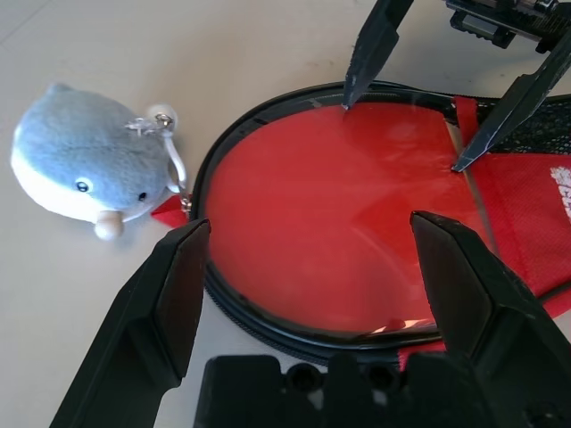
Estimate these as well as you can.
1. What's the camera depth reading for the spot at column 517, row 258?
0.166 meters.
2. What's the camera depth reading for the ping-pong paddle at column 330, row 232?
0.182 meters.
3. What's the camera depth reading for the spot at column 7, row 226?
0.207 meters.
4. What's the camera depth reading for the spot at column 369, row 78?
0.196 meters.
